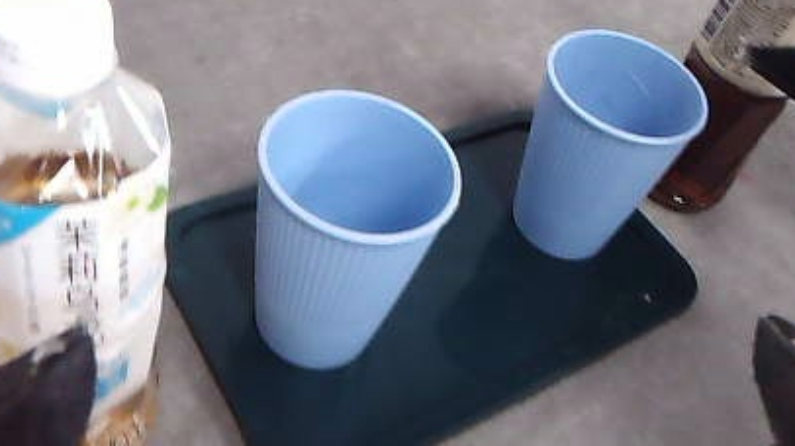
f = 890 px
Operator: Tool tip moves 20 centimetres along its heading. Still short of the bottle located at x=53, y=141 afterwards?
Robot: no
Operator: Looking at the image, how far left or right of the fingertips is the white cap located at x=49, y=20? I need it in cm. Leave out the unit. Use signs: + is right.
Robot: -9.7
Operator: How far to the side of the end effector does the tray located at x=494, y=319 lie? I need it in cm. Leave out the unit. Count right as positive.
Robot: +3.3
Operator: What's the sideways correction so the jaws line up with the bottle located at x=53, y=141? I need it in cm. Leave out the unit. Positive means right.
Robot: -10.1
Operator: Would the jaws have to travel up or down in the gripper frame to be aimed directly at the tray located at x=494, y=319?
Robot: down
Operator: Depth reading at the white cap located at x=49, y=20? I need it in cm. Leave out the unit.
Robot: 22.7
